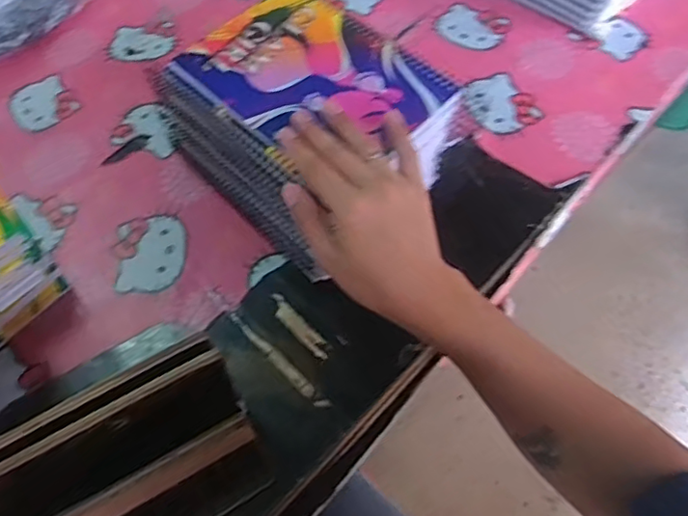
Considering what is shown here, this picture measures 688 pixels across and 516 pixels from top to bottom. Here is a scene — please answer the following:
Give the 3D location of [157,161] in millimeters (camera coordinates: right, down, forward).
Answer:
(-200, -104, 587)

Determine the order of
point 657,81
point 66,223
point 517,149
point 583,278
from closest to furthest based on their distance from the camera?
point 66,223, point 517,149, point 657,81, point 583,278

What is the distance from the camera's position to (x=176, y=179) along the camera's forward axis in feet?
1.905

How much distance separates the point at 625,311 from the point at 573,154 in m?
1.082

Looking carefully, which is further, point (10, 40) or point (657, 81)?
point (657, 81)

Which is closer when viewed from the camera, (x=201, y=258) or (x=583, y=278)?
(x=201, y=258)

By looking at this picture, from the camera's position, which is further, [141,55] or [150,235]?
[141,55]

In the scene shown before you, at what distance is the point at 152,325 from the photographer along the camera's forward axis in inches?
20.13

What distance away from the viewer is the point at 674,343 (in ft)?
5.148

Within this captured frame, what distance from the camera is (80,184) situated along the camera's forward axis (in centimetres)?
57.3

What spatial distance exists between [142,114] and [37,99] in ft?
0.433

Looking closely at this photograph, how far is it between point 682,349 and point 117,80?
4.851 feet

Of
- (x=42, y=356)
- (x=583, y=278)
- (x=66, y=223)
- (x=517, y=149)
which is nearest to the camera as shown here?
(x=42, y=356)

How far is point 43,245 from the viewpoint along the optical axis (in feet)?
1.752

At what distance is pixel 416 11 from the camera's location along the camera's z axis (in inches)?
28.24

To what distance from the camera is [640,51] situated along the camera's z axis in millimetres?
707

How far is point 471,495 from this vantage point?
131.0 cm

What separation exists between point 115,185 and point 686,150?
1739mm

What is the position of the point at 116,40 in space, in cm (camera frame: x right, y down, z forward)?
(-28.7, -27.5, 66.7)

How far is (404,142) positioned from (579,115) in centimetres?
32.4

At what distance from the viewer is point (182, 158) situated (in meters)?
0.587

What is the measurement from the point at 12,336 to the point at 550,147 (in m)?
0.559

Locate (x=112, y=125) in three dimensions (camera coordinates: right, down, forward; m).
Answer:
(-0.263, -0.149, 0.610)
